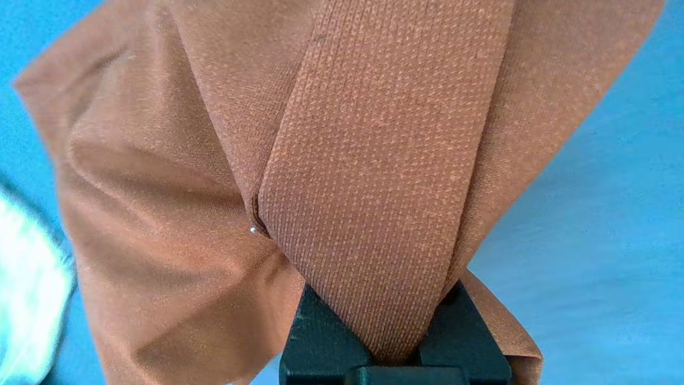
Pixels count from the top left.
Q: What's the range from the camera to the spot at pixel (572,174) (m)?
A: 0.173 m
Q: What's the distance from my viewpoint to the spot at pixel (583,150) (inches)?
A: 6.6 in
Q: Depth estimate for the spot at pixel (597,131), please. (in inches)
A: 6.5 in
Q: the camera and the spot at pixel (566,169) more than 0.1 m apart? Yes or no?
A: Yes
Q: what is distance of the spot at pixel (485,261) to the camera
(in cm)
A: 19.5 cm
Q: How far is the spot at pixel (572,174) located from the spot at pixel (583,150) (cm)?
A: 1.3 cm
